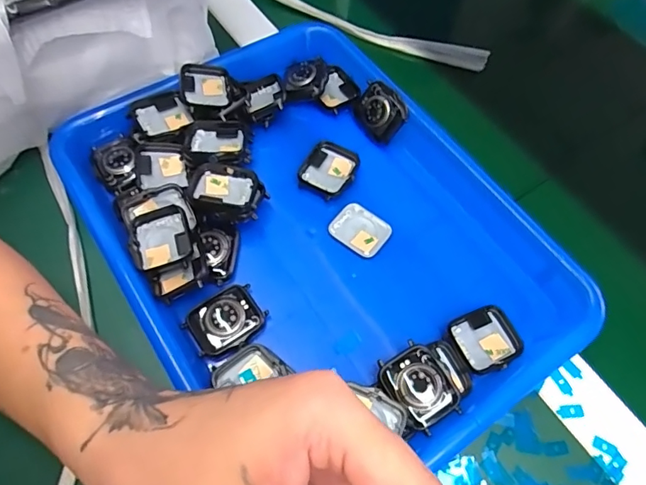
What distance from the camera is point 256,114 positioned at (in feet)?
1.185

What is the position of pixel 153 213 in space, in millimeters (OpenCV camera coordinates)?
(-113, -19, 317)

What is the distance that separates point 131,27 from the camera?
0.300 metres

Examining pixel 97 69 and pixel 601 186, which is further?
pixel 601 186

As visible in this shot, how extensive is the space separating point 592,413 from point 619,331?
851mm

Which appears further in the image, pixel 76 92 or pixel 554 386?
pixel 76 92

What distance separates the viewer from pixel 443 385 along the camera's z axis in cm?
27.0

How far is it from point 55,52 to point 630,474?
0.450m

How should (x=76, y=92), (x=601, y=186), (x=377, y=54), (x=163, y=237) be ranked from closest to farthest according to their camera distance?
1. (x=163, y=237)
2. (x=76, y=92)
3. (x=377, y=54)
4. (x=601, y=186)

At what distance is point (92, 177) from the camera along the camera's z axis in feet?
1.146

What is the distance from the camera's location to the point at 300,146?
368 millimetres

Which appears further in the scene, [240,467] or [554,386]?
[554,386]

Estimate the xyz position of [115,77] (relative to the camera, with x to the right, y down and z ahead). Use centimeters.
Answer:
(-15.4, -12.2, 35.5)

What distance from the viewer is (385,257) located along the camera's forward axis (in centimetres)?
33.1

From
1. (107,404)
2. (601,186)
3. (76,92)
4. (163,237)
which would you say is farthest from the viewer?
(601,186)

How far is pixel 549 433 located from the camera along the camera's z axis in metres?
0.285

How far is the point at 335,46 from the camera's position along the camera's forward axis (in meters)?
0.407

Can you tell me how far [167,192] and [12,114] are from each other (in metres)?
0.119

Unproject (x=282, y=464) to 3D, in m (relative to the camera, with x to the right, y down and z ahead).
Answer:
(-0.012, 0.067, 0.142)

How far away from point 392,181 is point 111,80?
22.2cm

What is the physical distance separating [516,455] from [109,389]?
232mm

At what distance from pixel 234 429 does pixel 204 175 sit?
0.725 ft

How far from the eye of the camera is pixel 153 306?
0.291 m
